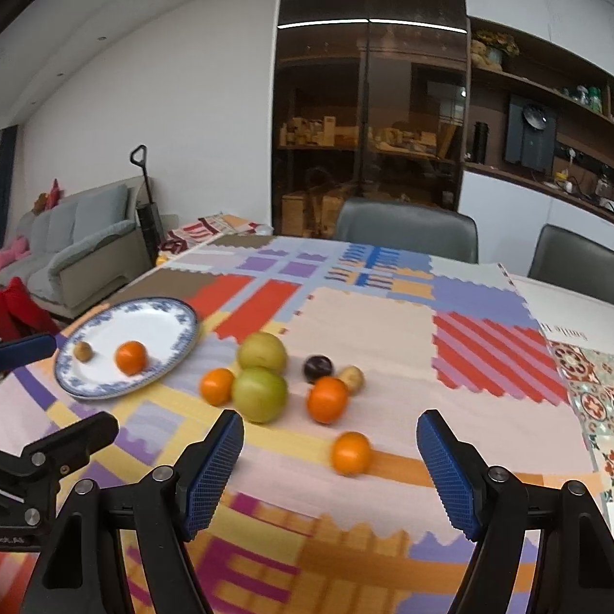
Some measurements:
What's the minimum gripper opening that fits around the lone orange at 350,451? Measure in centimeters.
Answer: Looks like 3.2 cm.
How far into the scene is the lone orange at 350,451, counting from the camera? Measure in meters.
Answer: The depth is 0.204 m.
